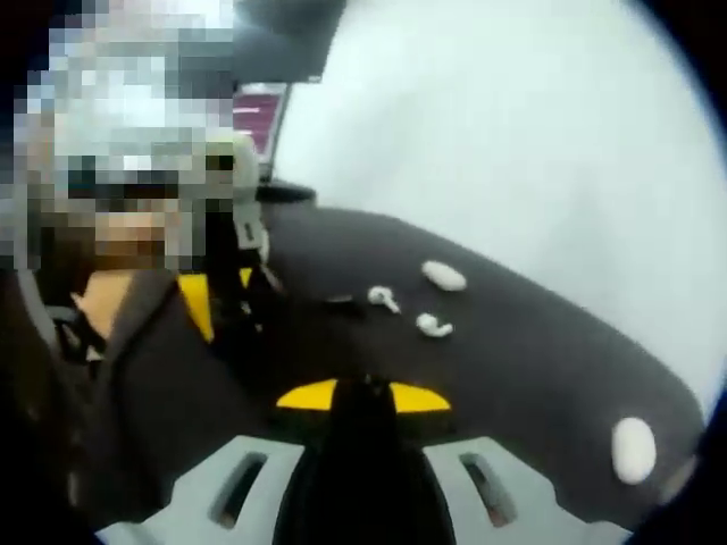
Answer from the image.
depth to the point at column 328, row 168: 47.9 inches
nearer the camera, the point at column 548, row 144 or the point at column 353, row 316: the point at column 353, row 316
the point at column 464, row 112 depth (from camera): 21.9 inches
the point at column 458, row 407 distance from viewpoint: 4.7 inches
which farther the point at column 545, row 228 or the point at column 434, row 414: the point at column 545, row 228
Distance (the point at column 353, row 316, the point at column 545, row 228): 20.5 inches
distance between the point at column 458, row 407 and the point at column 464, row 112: 29.7 inches
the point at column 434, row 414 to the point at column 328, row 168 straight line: 52.1 inches
